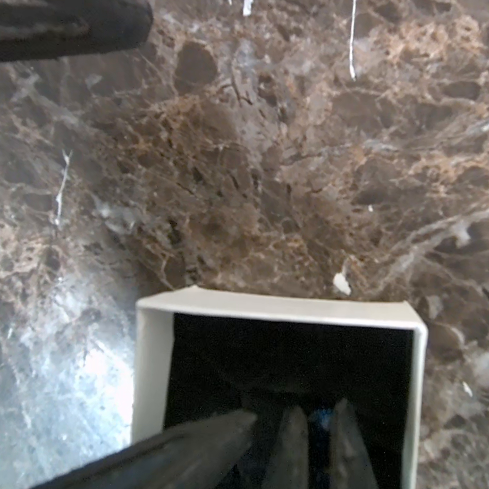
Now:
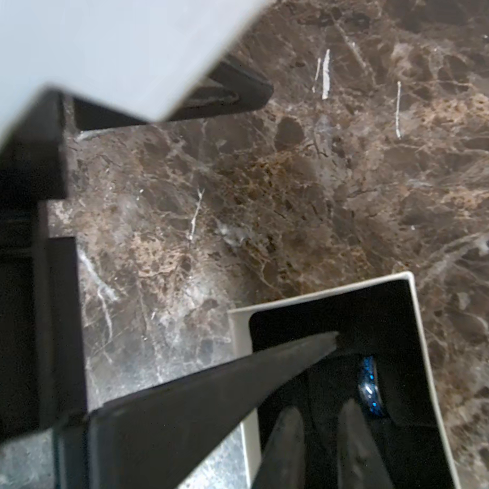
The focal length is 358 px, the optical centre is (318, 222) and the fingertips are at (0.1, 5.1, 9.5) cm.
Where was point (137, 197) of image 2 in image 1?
out of view
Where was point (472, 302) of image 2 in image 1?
[445, 308]
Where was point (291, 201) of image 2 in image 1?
[200, 169]
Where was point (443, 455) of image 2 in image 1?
out of view
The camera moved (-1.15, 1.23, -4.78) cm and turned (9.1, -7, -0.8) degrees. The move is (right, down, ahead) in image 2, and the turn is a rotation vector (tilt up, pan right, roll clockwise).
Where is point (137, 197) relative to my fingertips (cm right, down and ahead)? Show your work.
Same point in image 1: out of view, so can't triangulate
Depth by eye ≈ 19.5 cm
Right of the camera = (x - centre x) × depth / focal length = (137 - 318) × 19.5 / 358 = -9.9 cm
Down from the camera = (y - centre y) × depth / focal length = (197 - 222) × 19.5 / 358 = -1.4 cm
Offset = (right, down, depth) - fingertips = (-9.9, -1.4, 19.5) - (0.1, 5.1, 9.5) = (-10.0, -6.5, 10.0) cm
Would closing now pinch that exact spot? no
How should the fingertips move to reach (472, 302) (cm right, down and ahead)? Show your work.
Same point in image 1: (445, 308)
Lens distortion: small
With the camera's turn undone = (445, 308) rotated by (-9.1, 7, 0.8) degrees = (504, 380)
Disparity in y = 380 - 302 = 78 px
Pixels from centre = 380 - 222 = 158 px
Depth = (focal length × move down - pixels from centre × move ahead) / disparity = (358 × 1.23 - 158 × (-4.78)) / 78 = (440.34 - (-755.24)) / 78 = 1195.58 / 78 = 15.3 cm
Right of the camera ≈ 6.6 cm
Down from the camera ≈ 3.2 cm
Offset = (right, down, depth) - fingertips = (6.6, 3.2, 15.3) - (0.1, 5.1, 9.5) = (6.5, -1.9, 5.8) cm
Would closing now pinch that exact spot? no
